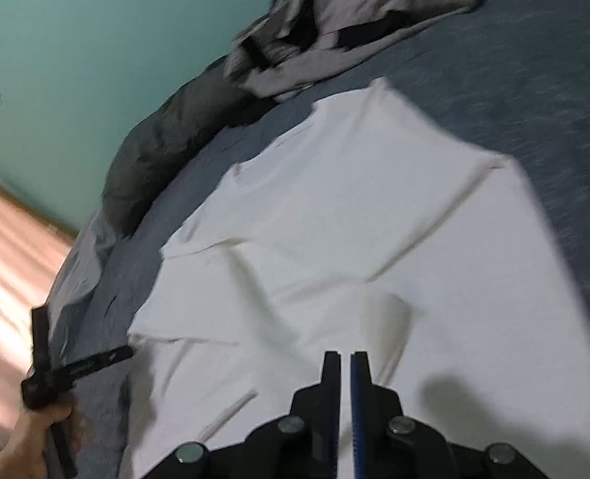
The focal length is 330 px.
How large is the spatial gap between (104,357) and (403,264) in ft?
1.135

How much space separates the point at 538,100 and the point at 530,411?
0.227m

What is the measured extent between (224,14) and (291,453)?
122.1 cm

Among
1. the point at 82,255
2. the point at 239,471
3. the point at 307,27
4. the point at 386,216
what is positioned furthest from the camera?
the point at 82,255

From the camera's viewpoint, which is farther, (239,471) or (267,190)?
(267,190)

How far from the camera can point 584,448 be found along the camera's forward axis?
0.065 m

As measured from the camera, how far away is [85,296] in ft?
3.606

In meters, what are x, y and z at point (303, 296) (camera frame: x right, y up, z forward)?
(0.006, -0.043, 0.242)

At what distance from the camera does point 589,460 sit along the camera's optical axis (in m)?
0.061

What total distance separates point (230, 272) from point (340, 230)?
13.6 centimetres

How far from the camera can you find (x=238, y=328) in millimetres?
270

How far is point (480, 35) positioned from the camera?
0.304 metres

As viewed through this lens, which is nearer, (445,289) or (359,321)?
(445,289)

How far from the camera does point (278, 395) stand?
8.00 inches

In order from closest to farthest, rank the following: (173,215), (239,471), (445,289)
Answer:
(239,471) < (445,289) < (173,215)

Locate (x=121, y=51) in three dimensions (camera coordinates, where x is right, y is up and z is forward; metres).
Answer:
(-0.721, 0.768, 1.002)

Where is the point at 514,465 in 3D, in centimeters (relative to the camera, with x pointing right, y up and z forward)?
(5.0, -5.2, 4.8)

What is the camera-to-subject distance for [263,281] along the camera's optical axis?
0.287m

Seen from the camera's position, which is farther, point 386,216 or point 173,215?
point 173,215

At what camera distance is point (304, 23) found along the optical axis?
2.024 feet

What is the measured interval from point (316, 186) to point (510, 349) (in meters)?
0.236

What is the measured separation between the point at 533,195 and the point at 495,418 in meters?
0.129

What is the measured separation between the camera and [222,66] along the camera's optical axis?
854 mm
